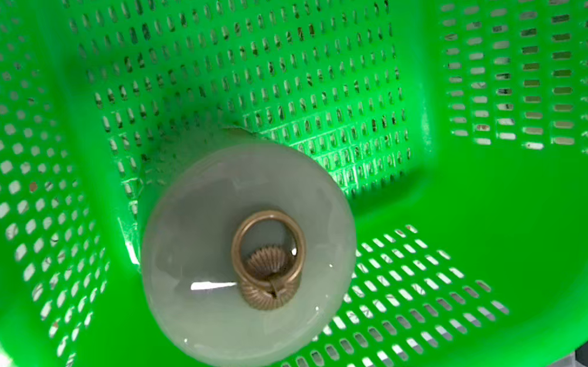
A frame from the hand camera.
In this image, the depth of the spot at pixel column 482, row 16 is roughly 8.5 inches.
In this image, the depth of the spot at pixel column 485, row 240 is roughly 9.1 inches.
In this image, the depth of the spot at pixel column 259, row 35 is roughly 7.9 inches.
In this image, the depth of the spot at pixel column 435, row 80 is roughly 9.6 inches.
